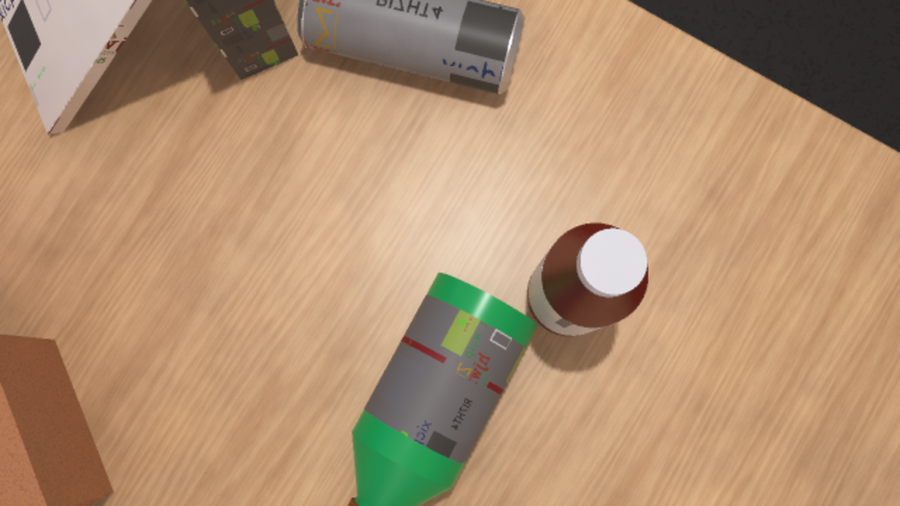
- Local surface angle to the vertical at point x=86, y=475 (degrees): 0
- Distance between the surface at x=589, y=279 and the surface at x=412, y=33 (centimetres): 21.1
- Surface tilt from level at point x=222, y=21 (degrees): 90
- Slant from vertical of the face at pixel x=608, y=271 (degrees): 90
